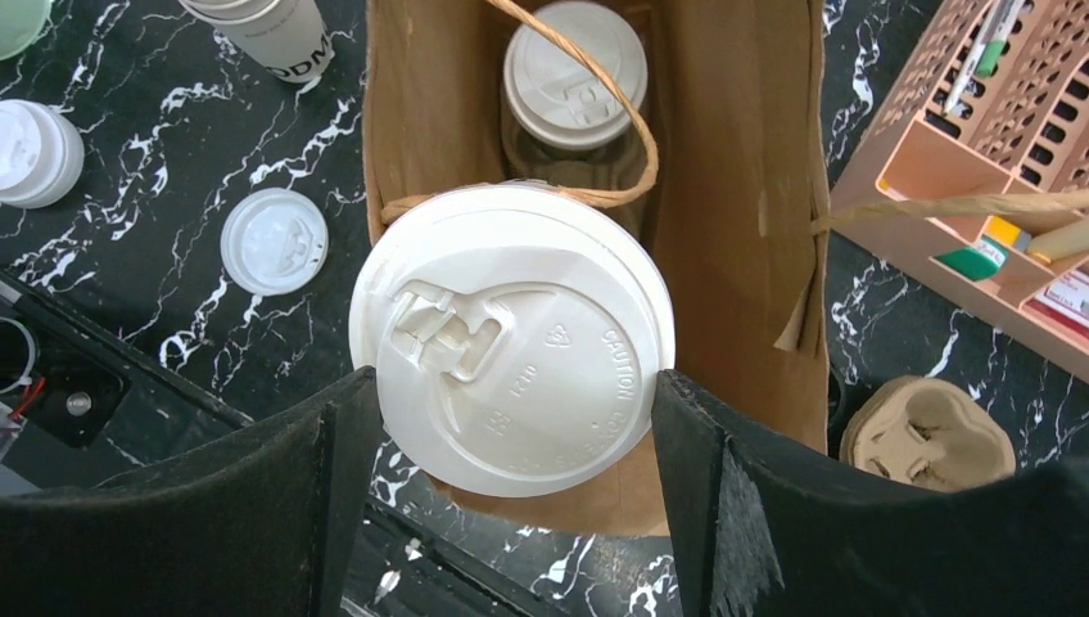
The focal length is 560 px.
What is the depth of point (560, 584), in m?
0.461
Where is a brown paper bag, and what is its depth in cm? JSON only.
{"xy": [762, 45], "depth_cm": 22.3}
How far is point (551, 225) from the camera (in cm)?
13.5
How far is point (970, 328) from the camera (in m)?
0.481
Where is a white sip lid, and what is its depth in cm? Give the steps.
Location: (511, 314)
Edge pixels: (442, 194), (587, 478)
Size in the image = √((587 - 442)² + (478 - 194)²) = 319 px
Real size ≈ 8.5 cm
Depth = focal length × real size / size in the image = 560 × 8.5 / 319 = 14.9 cm
